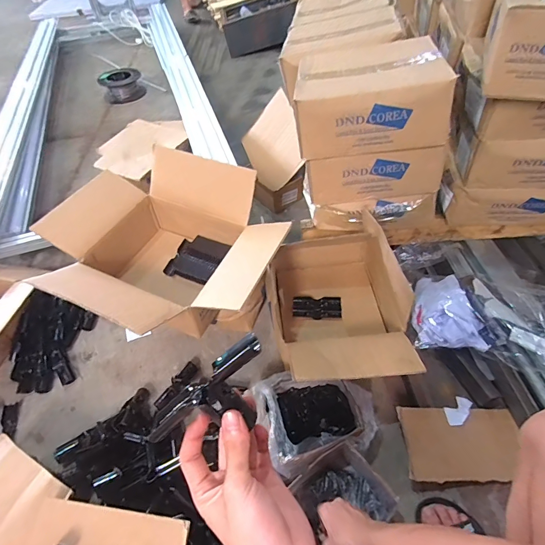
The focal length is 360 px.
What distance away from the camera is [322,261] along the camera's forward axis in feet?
3.624

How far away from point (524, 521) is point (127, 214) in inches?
38.15

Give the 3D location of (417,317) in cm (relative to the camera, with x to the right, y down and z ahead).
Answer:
(36.1, 11.2, 91.1)

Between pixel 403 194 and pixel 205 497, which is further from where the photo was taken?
pixel 403 194

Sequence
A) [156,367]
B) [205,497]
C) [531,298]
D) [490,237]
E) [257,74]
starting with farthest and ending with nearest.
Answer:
[257,74]
[490,237]
[156,367]
[531,298]
[205,497]

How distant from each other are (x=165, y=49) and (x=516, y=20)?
5.917 ft

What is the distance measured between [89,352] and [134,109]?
58.09 inches

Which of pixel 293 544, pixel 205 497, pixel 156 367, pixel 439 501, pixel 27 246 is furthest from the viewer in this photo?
pixel 27 246

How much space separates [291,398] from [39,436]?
60.0 cm

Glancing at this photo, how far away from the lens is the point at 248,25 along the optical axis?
2228 millimetres

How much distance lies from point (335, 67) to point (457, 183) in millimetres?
409

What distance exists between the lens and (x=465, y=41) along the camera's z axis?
850 millimetres

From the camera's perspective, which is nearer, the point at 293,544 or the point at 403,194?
the point at 293,544

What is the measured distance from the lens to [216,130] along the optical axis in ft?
4.374

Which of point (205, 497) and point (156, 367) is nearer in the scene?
point (205, 497)

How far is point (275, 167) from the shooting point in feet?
4.141

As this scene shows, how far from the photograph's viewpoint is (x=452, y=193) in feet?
3.059

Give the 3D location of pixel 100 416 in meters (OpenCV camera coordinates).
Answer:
(-0.423, 0.353, 0.896)

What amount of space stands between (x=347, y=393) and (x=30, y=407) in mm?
767

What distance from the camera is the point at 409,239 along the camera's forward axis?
1.046 metres

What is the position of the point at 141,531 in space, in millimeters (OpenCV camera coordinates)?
(-211, 418, 588)

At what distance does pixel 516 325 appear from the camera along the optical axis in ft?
2.714

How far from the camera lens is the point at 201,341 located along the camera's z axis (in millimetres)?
1005
